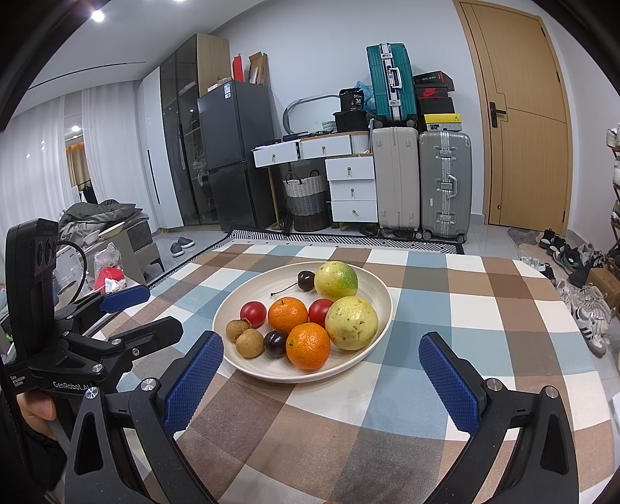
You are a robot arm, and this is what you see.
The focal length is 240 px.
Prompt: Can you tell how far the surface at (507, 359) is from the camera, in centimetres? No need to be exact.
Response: 17 cm.

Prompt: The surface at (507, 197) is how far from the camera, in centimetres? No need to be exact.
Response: 153 cm.

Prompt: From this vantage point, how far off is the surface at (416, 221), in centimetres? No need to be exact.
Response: 157 cm.

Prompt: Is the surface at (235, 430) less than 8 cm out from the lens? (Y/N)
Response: N.

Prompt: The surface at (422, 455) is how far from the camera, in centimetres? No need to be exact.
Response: 12 cm.

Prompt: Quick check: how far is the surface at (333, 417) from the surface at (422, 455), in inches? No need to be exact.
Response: 3 in.

